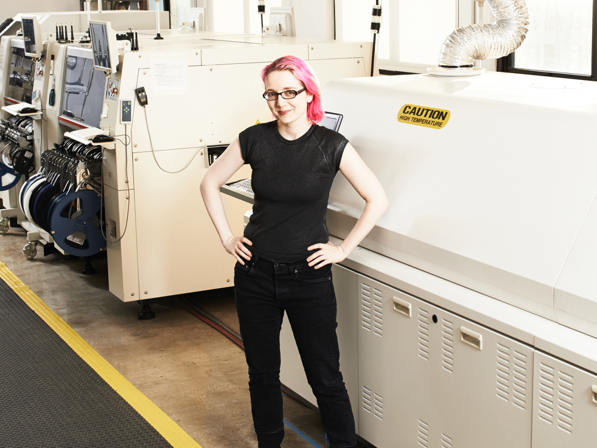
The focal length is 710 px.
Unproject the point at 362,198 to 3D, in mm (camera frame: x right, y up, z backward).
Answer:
(201, 81, -2220)

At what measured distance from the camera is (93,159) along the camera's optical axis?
392 cm

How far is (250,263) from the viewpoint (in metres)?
2.21

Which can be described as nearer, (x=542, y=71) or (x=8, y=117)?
(x=542, y=71)

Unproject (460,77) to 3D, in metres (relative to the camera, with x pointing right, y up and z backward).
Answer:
(0.59, 0.53, -2.56)

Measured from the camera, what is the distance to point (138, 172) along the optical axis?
3.69 meters

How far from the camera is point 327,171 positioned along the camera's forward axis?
2121mm

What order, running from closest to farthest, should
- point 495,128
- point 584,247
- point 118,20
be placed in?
point 584,247 < point 495,128 < point 118,20

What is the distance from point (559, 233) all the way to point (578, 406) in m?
0.39

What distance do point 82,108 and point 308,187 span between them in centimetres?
277

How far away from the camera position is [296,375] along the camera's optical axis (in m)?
2.77

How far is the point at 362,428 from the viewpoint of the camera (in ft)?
7.98

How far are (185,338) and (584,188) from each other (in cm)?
254

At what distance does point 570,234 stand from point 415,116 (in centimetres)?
72

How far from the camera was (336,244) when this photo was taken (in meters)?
2.43

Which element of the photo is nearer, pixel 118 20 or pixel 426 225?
pixel 426 225

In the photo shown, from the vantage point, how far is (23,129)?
5204 millimetres

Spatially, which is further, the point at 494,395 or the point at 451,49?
the point at 451,49

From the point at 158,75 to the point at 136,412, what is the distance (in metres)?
1.64

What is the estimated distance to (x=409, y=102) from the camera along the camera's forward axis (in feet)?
7.42

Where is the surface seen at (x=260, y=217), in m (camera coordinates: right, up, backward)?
(-0.12, 0.02, -2.19)

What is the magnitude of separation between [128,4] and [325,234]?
7167 mm

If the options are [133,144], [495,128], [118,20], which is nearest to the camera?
[495,128]
